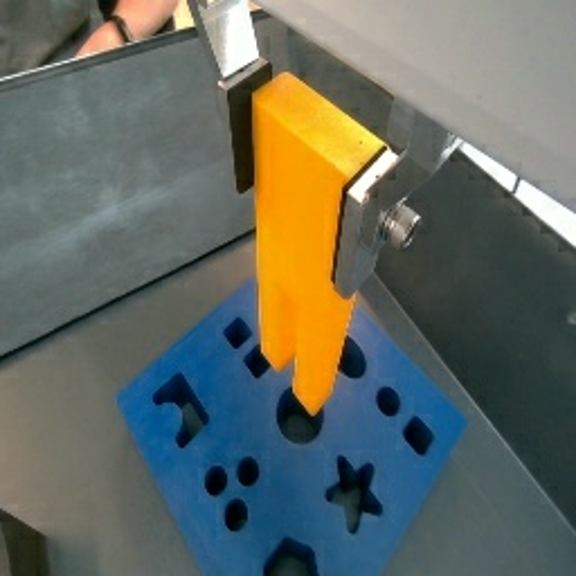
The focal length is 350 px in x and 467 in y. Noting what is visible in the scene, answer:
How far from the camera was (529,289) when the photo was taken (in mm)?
316

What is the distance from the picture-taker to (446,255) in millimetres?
377

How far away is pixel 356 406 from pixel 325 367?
5.27 inches

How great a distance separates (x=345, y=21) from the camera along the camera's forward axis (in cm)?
7.8

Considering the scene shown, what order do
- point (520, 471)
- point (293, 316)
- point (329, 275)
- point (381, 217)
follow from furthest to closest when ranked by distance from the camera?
point (520, 471)
point (293, 316)
point (329, 275)
point (381, 217)

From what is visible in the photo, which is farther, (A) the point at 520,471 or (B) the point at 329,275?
(A) the point at 520,471

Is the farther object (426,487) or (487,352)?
(487,352)

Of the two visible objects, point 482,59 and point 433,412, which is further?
point 433,412

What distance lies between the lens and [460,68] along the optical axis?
0.213ft

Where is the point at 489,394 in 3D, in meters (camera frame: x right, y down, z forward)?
(0.217, 0.084, 0.363)

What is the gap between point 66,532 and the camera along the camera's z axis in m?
0.308

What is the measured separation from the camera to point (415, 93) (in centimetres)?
7.3

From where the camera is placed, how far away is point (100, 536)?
0.307 metres

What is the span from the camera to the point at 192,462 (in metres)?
0.291

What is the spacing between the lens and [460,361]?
1.263 feet

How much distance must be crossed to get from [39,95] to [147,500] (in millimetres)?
353

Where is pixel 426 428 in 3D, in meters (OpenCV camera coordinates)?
(0.130, 0.095, 0.314)

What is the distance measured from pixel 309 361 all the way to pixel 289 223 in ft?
0.234

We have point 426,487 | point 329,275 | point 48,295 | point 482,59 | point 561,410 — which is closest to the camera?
point 482,59

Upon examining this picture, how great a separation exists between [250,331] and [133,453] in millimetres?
145

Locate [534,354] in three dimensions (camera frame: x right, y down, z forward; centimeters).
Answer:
(23.5, 4.6, 32.3)

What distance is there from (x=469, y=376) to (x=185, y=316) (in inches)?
12.80

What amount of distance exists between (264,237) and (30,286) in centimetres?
34.8
